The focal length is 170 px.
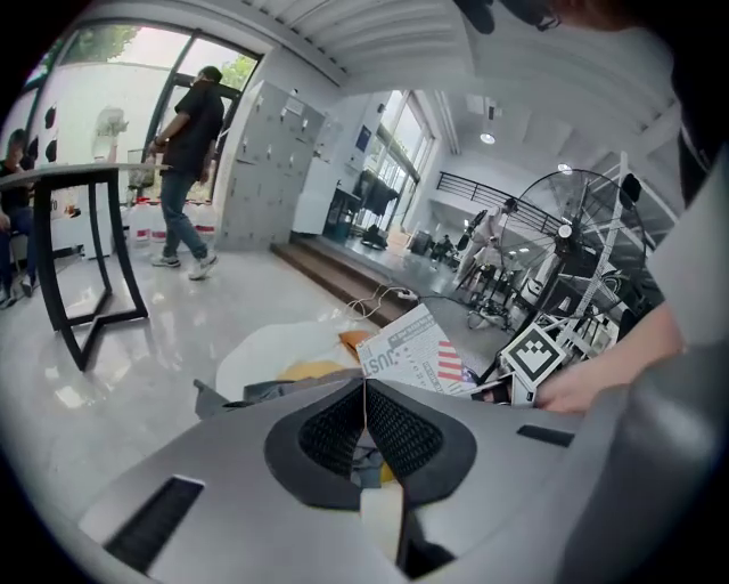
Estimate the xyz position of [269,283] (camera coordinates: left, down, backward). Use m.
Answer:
(0.823, -0.094, -1.393)

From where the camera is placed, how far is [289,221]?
2113 mm

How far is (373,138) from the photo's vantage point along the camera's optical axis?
2.84 metres

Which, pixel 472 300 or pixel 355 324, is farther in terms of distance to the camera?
pixel 472 300

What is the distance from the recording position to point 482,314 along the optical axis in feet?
5.11

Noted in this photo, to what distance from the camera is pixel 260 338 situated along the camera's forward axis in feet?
1.83

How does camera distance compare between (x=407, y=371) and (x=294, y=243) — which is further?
(x=294, y=243)

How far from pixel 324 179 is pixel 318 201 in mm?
316

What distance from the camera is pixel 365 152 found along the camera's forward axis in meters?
2.91

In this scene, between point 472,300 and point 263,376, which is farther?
point 472,300

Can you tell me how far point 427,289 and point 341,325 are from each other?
3.560 ft

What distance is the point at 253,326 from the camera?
0.92m

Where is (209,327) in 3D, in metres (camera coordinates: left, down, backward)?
(0.857, 0.187, -0.757)

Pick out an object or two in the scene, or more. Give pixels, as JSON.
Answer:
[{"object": "person", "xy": [188, 159]}]

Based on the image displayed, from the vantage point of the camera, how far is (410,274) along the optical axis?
7.107 feet

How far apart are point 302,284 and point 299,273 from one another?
255 millimetres

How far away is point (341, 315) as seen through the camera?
132.6 centimetres

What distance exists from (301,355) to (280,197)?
2.05 metres
